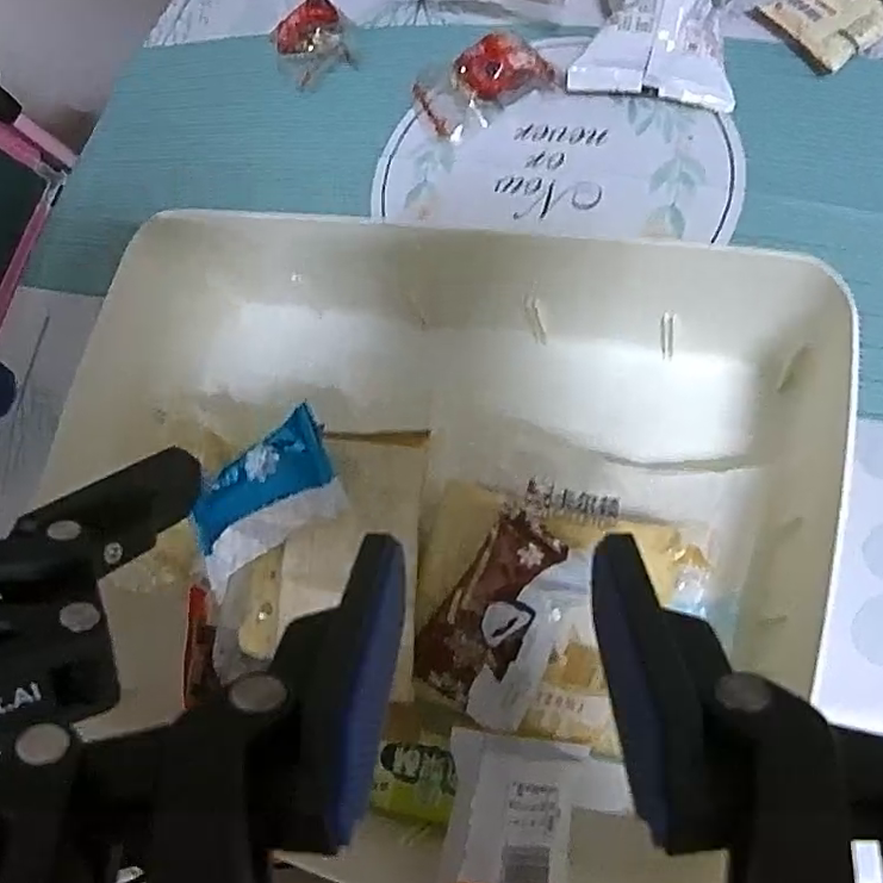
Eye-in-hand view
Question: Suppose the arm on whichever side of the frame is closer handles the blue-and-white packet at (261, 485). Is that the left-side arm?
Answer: yes

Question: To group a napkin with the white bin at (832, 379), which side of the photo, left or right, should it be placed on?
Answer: right

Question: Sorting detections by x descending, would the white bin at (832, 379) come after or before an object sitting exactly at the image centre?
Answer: before

